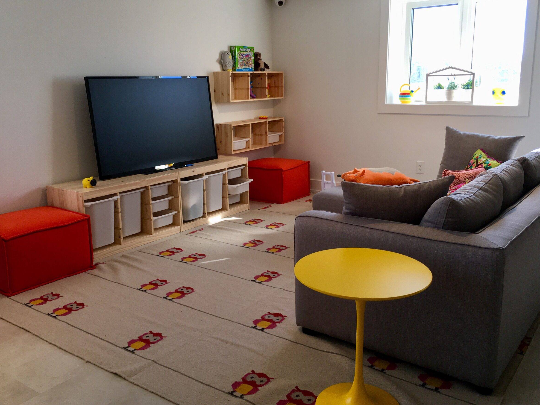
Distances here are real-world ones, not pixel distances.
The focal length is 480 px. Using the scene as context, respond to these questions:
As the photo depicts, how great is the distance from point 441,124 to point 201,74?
2.35 meters

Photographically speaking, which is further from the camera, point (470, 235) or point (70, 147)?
point (70, 147)

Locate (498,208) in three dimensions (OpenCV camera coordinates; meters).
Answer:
(1.00, 0.03, 2.13)

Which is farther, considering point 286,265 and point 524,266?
point 286,265

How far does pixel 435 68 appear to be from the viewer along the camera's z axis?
15.6ft

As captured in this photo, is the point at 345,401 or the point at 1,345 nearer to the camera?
the point at 345,401

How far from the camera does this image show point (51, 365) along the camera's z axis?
2.12 m

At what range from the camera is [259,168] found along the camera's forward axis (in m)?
5.05

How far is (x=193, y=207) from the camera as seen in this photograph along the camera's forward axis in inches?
164

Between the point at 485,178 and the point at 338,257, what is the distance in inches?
34.8

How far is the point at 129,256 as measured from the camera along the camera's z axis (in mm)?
3500

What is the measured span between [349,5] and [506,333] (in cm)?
396

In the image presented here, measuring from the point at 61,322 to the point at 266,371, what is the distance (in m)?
1.18

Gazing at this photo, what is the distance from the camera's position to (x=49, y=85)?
3.40m

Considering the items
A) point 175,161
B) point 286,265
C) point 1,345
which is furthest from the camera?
point 175,161

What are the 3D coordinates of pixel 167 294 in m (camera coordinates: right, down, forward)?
(-0.61, 0.55, 2.86)

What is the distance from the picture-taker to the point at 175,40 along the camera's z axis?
4325 millimetres

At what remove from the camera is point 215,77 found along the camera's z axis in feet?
15.6

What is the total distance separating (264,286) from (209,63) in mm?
2612

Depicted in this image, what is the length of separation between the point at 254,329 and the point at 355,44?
139 inches

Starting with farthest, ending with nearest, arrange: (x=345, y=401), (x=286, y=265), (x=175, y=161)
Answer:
(x=175, y=161) > (x=286, y=265) > (x=345, y=401)

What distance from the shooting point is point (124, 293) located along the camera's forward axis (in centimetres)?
288

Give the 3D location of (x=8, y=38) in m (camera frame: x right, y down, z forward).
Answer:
(-1.71, -1.08, 3.13)
